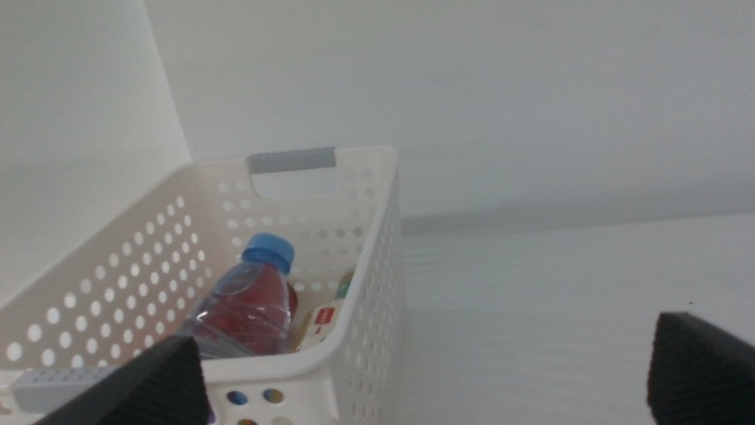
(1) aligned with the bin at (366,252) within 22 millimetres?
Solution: no
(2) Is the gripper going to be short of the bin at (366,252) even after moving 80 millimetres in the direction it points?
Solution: yes
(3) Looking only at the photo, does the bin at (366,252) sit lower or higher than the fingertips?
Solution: higher
